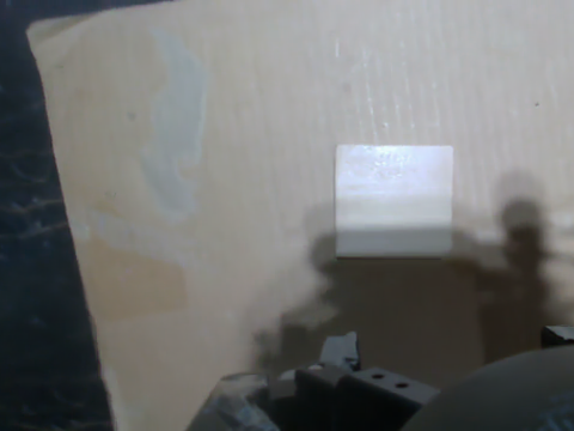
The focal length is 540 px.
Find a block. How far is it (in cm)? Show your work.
Location: (391, 177)
Opposite edges: (336, 201), (451, 201)
Size in pixels = 451 - 336 = 115 px
Actual size ≈ 5.8 cm
Depth = focal length · actual size / size in pixels = 540 · 5.8 / 115 = 27.2 cm
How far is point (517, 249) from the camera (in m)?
0.34
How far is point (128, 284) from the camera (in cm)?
34.2
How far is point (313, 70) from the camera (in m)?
0.33
